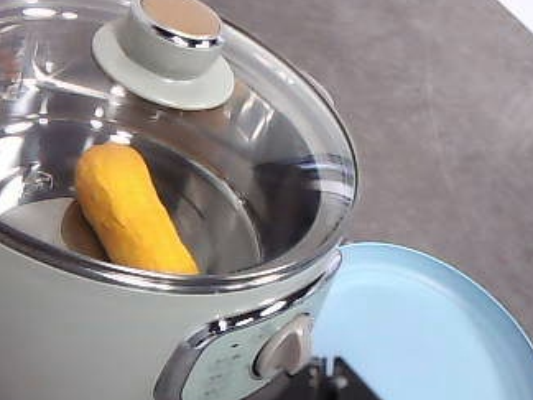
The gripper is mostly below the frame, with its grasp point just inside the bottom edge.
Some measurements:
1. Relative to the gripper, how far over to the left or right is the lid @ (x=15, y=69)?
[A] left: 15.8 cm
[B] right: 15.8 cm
A
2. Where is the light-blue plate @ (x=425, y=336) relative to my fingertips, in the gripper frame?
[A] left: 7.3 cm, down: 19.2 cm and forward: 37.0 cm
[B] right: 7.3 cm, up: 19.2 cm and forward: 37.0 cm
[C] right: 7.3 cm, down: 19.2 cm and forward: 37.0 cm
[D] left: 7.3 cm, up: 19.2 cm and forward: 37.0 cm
C
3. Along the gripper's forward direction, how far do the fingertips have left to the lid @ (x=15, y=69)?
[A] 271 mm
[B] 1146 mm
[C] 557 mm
A
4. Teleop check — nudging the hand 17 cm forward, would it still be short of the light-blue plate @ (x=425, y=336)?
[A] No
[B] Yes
B
